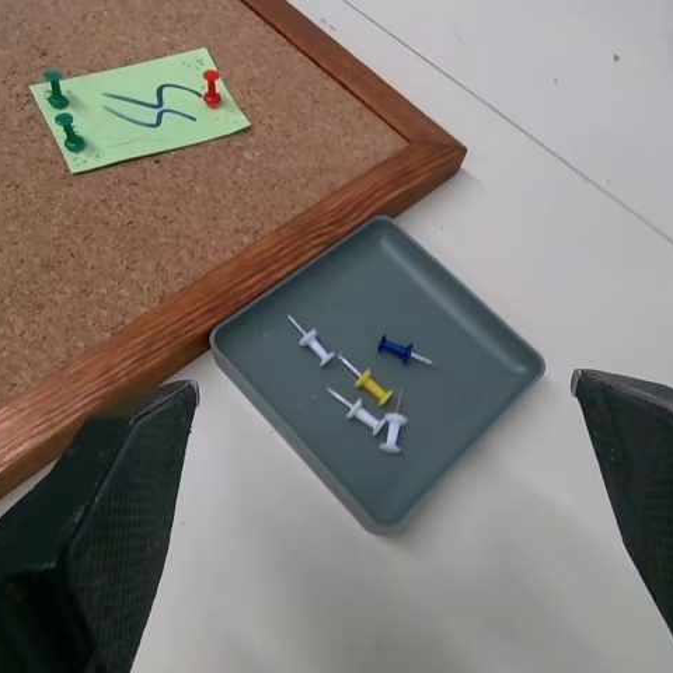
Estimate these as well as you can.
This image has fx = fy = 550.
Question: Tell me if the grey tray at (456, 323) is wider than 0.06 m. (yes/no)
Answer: yes

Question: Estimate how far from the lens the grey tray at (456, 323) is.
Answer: about 0.217 m

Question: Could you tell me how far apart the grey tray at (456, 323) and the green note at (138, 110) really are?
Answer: about 0.158 m

